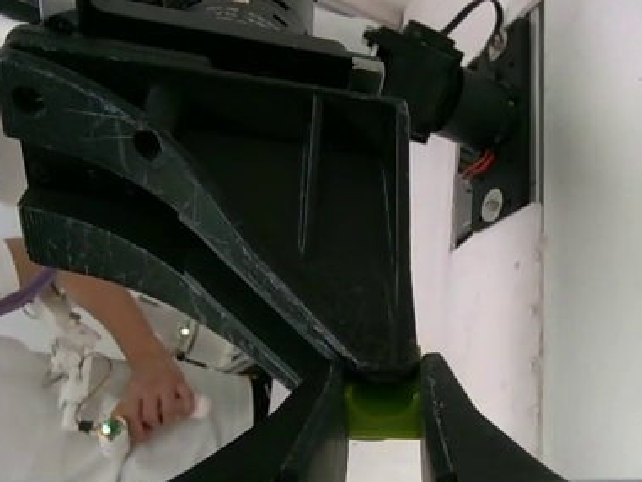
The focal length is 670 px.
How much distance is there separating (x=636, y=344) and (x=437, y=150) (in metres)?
0.362

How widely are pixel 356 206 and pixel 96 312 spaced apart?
2.445ft

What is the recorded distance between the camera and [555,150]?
1.655 ft

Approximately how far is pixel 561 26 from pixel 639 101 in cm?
13.9

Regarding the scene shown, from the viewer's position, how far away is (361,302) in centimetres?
14.8

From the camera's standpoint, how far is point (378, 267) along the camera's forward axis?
0.511ft

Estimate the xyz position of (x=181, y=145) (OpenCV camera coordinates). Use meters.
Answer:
(-0.033, -0.022, 0.166)

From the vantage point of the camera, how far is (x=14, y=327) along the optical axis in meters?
0.895

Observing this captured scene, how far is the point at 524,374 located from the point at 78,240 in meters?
0.360

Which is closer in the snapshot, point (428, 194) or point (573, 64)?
point (573, 64)

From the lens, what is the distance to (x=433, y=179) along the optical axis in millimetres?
688

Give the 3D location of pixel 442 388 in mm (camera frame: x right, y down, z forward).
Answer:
(22, 26, 116)

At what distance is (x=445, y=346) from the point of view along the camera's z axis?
1.918ft

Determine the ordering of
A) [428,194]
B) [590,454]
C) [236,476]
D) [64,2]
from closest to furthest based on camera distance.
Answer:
[236,476] < [64,2] < [590,454] < [428,194]

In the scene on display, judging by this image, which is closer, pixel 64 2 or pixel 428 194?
pixel 64 2

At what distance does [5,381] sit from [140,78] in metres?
0.777

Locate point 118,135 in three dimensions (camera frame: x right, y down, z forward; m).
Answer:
(-0.048, -0.025, 0.171)

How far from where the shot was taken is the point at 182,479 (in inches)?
3.28

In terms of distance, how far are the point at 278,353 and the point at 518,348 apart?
364mm

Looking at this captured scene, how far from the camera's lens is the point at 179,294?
18.7cm

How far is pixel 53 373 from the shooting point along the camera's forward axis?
33.45 inches

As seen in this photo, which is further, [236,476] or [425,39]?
[425,39]

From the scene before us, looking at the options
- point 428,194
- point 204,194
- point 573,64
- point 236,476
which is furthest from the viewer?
point 428,194
